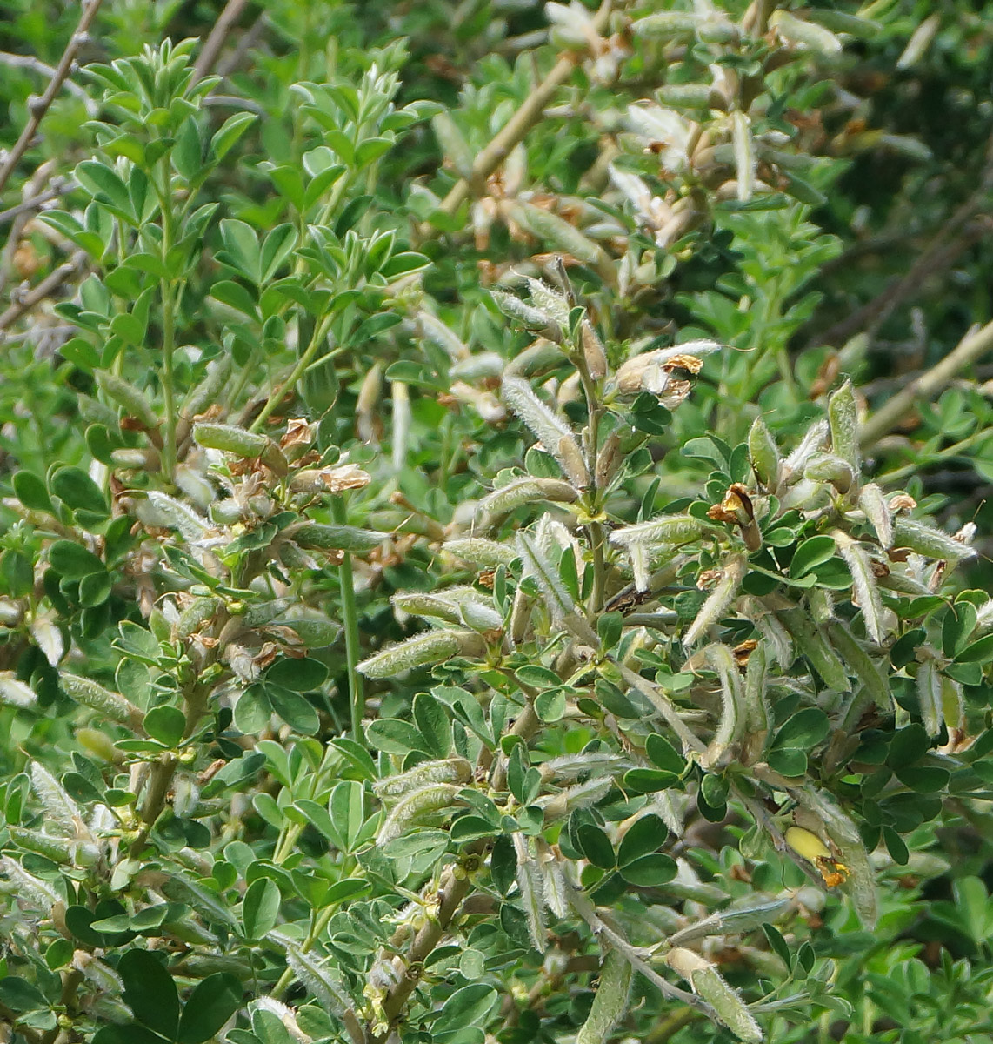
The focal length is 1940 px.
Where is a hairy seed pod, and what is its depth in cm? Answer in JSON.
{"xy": [846, 852], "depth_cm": 38.0}
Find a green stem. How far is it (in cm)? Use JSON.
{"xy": [349, 627], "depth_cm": 46.6}
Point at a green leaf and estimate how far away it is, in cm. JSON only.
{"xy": [348, 811], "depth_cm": 41.7}
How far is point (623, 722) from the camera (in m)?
0.389
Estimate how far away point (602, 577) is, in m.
0.394
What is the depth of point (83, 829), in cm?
41.1
